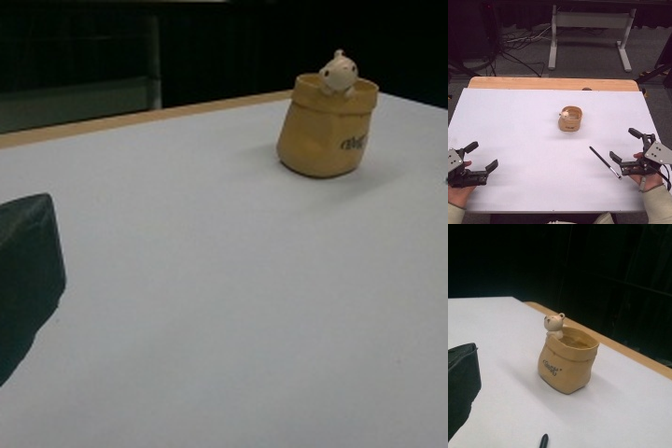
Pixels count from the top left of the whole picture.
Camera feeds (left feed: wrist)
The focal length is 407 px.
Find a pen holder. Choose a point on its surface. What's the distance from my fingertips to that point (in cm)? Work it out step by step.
Where the fingertips would meet: pixel (269, 231), depth ≈ 11.2 cm
Pen holder: pixel (327, 127), depth ≈ 34.6 cm
Ahead = object depth - fingertip depth = 34.6 - 11.2 = 23.4 cm
Right of the fingertips ≈ 7.0 cm
Down from the fingertips ≈ -8.4 cm
Distance = √(ahead² + right² + down²) = √(23.4² + 7.0² + (-8.4)²) = 25.8 cm
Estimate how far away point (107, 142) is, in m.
0.419
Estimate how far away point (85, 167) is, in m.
0.362
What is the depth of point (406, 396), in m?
0.175
